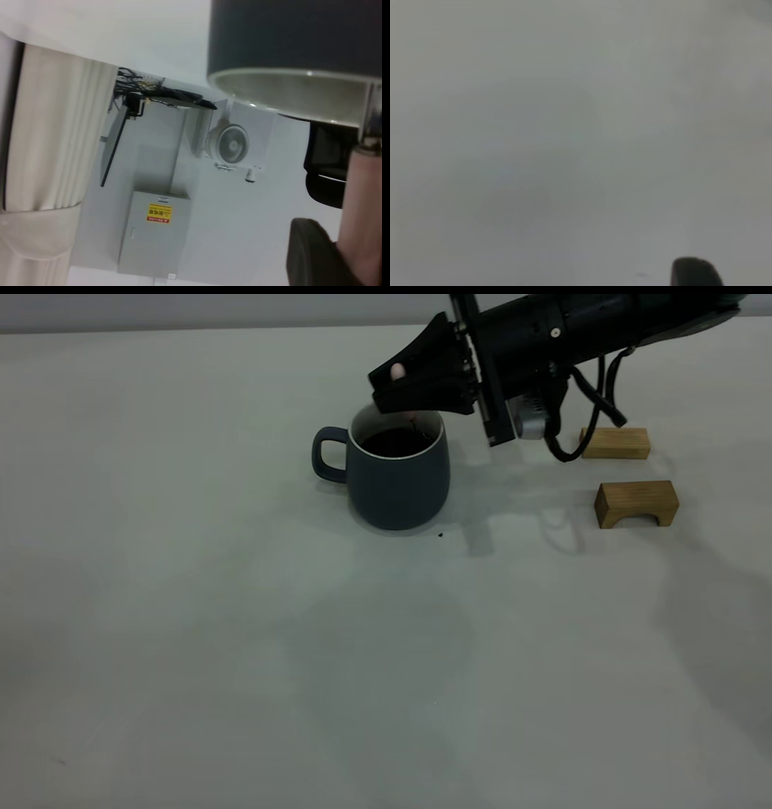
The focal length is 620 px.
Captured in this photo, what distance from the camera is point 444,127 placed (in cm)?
53.2

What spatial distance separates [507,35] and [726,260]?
278 mm

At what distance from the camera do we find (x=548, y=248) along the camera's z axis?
0.48 metres

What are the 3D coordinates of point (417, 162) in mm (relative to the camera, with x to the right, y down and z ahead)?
(-134, 16, 515)

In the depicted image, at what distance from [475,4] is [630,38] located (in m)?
0.15

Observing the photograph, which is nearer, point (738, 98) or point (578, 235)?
point (578, 235)

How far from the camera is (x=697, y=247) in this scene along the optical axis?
487mm

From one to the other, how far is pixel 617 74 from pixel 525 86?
0.08 metres

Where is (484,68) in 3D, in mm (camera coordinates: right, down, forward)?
(-86, -66, 561)

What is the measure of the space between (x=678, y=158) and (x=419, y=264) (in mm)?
224

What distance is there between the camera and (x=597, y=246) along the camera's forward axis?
0.48m

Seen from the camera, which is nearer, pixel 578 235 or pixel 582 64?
pixel 578 235

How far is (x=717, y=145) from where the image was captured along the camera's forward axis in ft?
1.74

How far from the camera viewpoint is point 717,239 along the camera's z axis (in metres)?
0.49

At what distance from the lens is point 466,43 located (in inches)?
22.56

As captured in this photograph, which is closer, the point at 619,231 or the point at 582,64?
the point at 619,231

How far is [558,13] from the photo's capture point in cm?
59.2

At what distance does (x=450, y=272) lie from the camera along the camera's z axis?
0.47 metres

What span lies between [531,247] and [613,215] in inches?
2.76

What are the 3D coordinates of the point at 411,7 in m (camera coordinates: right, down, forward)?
(-0.158, -0.126, 0.590)

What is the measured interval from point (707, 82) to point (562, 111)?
0.437 feet
